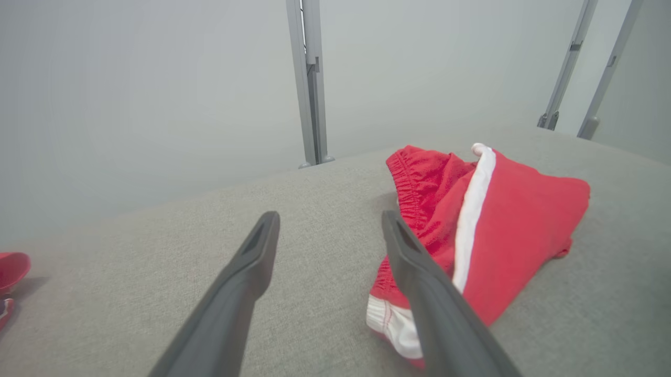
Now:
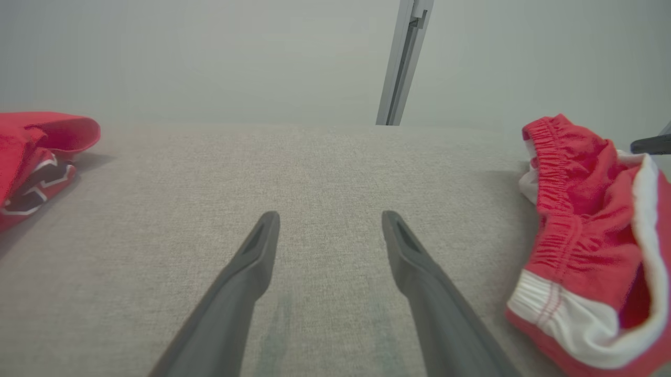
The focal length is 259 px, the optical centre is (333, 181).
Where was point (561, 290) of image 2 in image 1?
[389, 305]
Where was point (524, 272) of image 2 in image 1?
[369, 295]
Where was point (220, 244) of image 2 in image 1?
[149, 336]
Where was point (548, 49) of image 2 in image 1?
[432, 61]
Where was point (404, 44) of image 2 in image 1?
[309, 86]
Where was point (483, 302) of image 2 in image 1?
[362, 321]
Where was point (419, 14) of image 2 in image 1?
[313, 61]
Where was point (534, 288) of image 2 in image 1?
[375, 307]
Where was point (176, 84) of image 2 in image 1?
[101, 172]
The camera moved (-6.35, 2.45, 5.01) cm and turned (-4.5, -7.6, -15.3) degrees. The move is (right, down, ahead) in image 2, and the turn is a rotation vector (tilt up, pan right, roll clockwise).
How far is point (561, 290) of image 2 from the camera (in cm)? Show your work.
In image 1: (389, 305)
Lens distortion: too large to triangulate
Estimated depth ~ 10.6 cm
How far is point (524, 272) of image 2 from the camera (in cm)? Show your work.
In image 1: (369, 295)
Lens distortion: small
Without the rotation = (369, 295) rotated by (4.5, 7.6, 15.3) degrees = (374, 283)
Disparity in x = 374 - 524 = -150 px
Pixels from centre = 374 - 333 = 41 px
Depth = (focal length * move right - pixels from centre * move ahead) / disparity = (259 * (-6.35) - 41 * 5.01) / (-150) = (-1644.65 - 205.41) / (-150) = -1850.06 / (-150) = 12.3 cm
